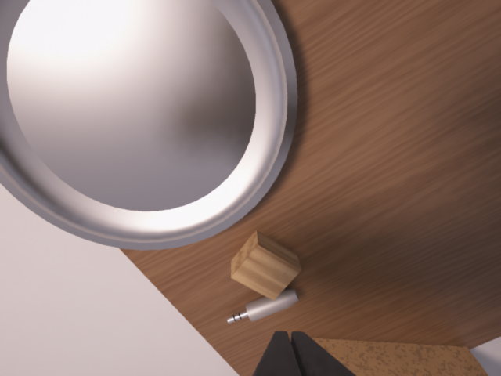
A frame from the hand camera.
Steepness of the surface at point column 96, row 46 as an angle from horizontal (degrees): 0
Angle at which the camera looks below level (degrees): 66
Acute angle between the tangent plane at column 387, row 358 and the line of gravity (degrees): 0
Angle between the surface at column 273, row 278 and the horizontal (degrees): 0
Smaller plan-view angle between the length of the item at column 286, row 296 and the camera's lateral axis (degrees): 24
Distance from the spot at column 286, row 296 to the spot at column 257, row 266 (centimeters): 3.1
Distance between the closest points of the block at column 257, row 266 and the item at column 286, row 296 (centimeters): 0.5
